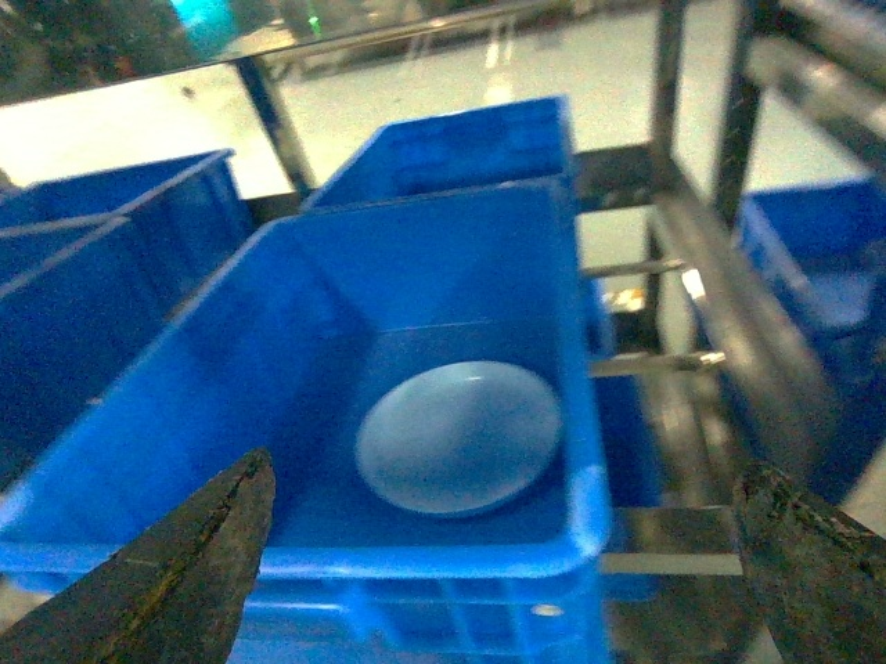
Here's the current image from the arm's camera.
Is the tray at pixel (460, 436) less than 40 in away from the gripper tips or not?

Yes

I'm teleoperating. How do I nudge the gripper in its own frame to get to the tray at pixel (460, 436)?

0.3 in left, 10.6 in down and 13.2 in forward

